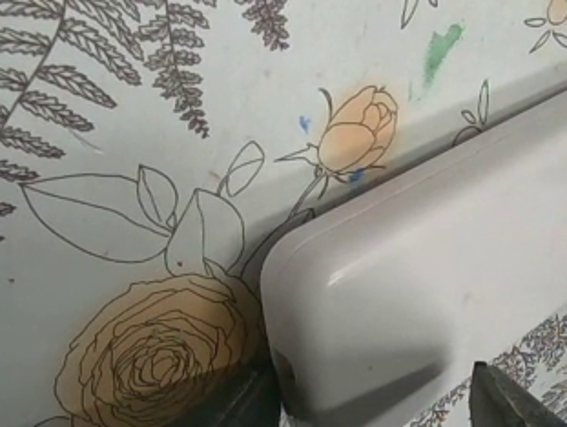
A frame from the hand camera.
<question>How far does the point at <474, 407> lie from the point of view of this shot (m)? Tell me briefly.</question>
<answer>0.13 meters from the camera.</answer>
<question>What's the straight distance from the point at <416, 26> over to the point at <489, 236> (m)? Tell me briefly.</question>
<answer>The distance is about 0.04 meters.</answer>
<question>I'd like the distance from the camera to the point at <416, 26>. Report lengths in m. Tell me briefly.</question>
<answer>I'd say 0.14 meters.</answer>
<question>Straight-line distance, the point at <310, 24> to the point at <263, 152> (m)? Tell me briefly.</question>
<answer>0.02 meters</answer>
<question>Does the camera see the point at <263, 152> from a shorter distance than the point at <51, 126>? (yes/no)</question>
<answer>no</answer>
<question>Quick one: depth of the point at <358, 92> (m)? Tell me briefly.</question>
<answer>The depth is 0.13 meters.</answer>
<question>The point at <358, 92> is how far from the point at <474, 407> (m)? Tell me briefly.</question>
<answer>approx 0.06 meters</answer>
